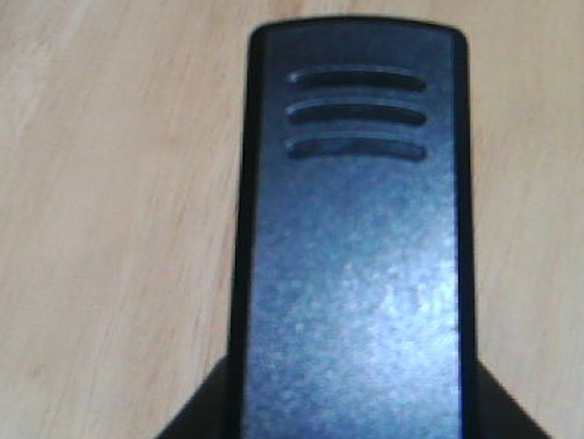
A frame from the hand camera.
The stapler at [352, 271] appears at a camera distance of 3.7 in.
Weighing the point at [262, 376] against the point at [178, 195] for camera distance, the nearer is the point at [262, 376].
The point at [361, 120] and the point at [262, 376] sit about 1.5 in from each other.
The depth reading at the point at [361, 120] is 4.0 in.
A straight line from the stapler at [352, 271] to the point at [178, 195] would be 4.1 in long.
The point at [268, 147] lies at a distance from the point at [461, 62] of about 1.2 in.
